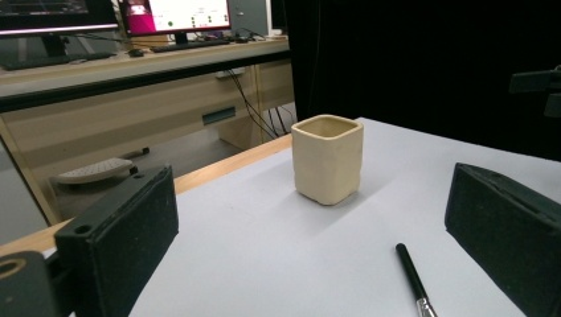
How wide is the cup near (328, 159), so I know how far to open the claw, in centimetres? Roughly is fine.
about 10 centimetres
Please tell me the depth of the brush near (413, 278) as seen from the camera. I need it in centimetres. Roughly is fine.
about 28 centimetres
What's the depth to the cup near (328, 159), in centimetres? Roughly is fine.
about 37 centimetres
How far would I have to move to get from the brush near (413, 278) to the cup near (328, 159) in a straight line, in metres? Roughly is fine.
about 0.16 metres
